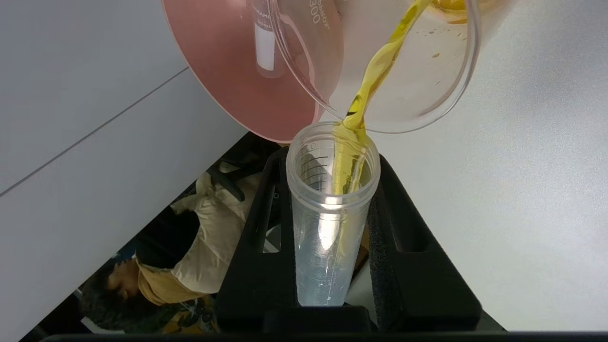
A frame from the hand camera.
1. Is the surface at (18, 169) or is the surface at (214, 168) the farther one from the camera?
The surface at (214, 168)
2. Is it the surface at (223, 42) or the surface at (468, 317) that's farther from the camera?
The surface at (223, 42)
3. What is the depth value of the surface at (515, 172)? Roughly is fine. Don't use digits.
Twenty-three centimetres
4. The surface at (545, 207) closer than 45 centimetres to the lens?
Yes
